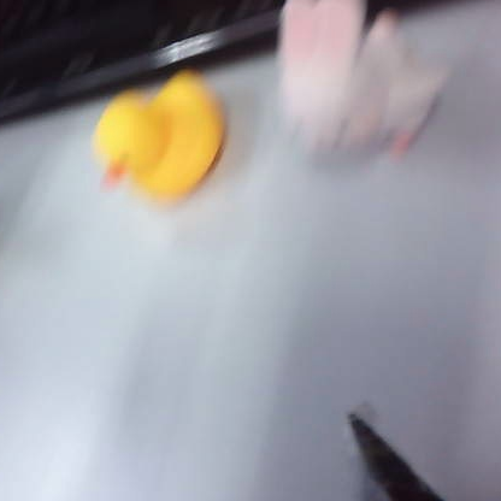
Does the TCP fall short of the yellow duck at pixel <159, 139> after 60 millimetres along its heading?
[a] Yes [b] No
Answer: [a]
